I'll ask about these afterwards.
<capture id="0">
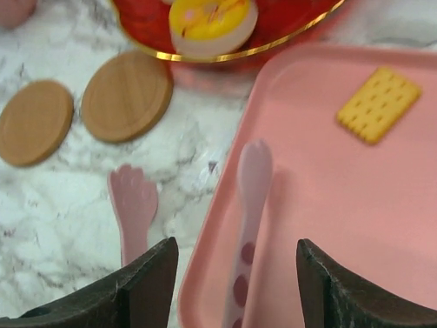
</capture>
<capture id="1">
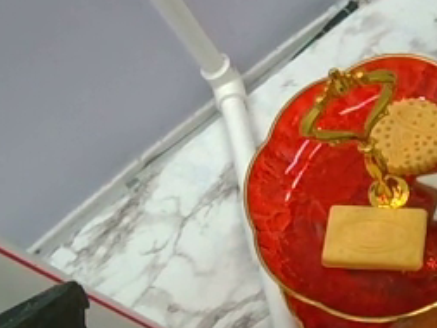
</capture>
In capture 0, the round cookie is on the left.
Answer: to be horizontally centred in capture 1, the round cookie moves left.
